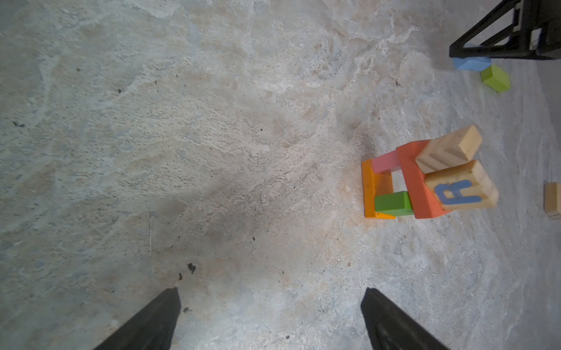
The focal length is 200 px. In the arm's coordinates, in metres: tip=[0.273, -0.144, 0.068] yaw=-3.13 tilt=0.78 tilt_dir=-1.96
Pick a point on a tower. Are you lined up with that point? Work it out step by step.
Tower: at (425, 178)
Where the gripper would land, going straight down: (239, 275)
Offset right in the picture ≈ 0.135 m
Offset up in the picture ≈ 0.068 m
Picture right, in the arm's axes = (cos(yaw), sin(yaw)) = (cos(-3.13), sin(-3.13)) = (-1.000, -0.012)
Picture up, in the arm's axes = (-sin(yaw), cos(yaw)) = (0.012, -1.000)
Move = offset right × picture right + offset up × picture up = 0.135 × (-1.000, -0.012) + 0.068 × (0.012, -1.000) = (-0.134, -0.070) m
New position = tip + move = (0.273, -0.144) + (-0.134, -0.070) = (0.139, -0.214) m
Length of the move = √((-0.134)² + (-0.070)²) = 0.151 m
Lined up (within 0.02 m)? 0.151 ≥ 0.02, so no
